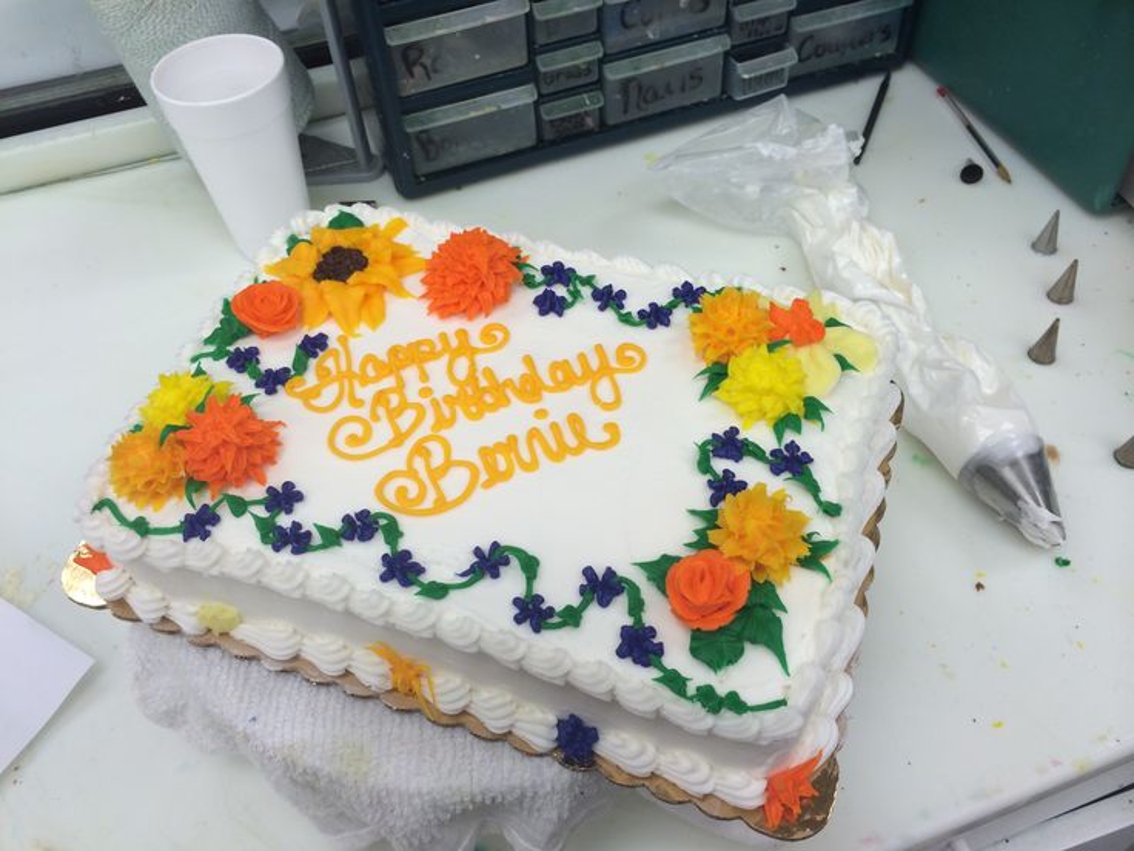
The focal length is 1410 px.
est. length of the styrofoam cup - 0.117 metres
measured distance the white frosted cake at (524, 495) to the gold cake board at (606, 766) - 0.122 metres
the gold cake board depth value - 0.594 metres
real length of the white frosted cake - 0.336 metres
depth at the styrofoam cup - 0.784 metres
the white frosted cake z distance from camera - 0.624 metres
